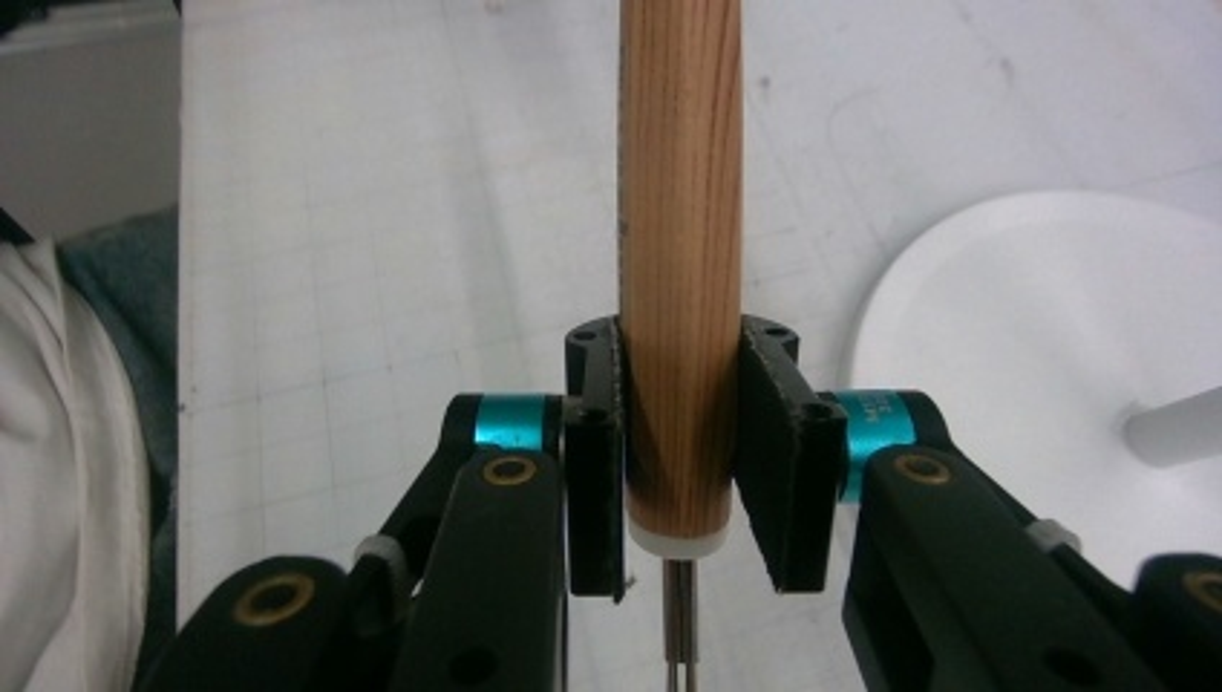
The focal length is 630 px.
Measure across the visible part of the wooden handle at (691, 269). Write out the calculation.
Real size ≈ 1.6 cm
Edge pixels: (621, 269), (739, 269)
Size in the image = 739 - 621 = 118 px
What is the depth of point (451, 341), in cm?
23.3
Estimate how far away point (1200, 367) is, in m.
0.223
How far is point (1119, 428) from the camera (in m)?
0.214
